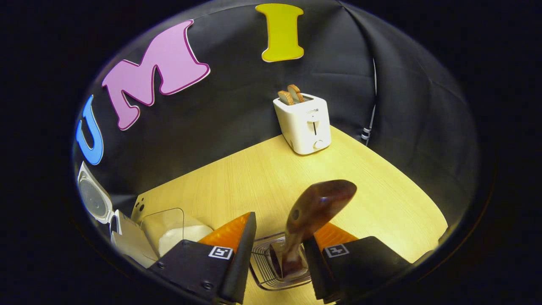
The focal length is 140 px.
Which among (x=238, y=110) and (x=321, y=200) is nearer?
(x=321, y=200)

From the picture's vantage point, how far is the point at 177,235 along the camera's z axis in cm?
24.3

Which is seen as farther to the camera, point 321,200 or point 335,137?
point 335,137

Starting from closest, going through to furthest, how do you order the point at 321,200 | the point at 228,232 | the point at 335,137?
the point at 321,200, the point at 228,232, the point at 335,137

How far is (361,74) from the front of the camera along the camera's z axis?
0.381 meters

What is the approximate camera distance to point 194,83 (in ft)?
0.908

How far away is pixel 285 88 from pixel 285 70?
75 mm

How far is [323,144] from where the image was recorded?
37.8 centimetres

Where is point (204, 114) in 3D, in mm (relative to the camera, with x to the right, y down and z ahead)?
(-205, -147, 366)

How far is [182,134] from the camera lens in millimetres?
375

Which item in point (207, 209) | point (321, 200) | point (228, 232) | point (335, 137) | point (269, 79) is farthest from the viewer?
point (335, 137)

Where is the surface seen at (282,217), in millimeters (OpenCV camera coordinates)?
(24, 149, 264)

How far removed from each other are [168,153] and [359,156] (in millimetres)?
627

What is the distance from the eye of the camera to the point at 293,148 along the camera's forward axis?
0.411 meters

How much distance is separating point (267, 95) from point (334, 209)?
1.448ft

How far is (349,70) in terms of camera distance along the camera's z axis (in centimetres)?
37.7

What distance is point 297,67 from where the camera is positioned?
367mm

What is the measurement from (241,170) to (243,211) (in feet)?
0.540

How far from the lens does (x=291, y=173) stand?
36.5 cm

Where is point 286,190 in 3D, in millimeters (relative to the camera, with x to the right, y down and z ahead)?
(38, 94, 323)

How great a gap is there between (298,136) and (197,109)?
0.309 m

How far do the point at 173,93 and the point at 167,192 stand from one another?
438 millimetres

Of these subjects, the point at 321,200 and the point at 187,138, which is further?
the point at 187,138
